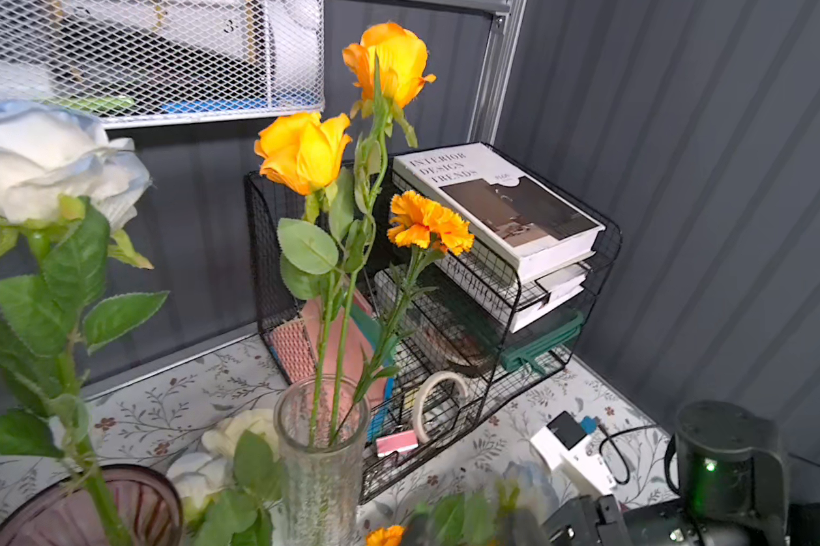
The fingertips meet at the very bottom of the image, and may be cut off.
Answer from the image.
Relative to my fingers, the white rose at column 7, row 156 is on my left.
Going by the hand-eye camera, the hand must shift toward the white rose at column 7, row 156 up.
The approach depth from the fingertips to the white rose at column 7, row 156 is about 13.9 cm.
